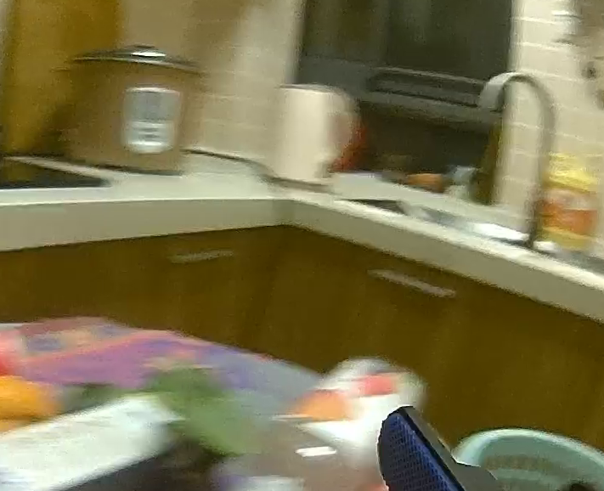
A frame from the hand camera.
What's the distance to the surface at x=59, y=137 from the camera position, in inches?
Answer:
38.0 in
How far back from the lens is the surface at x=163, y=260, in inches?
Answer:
28.4 in
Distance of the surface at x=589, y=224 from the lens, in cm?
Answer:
118.8 cm
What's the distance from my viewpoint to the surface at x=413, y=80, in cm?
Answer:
148.3 cm
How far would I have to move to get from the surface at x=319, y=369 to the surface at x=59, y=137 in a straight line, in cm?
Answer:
70.0 cm
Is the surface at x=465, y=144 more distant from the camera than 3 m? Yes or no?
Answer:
no
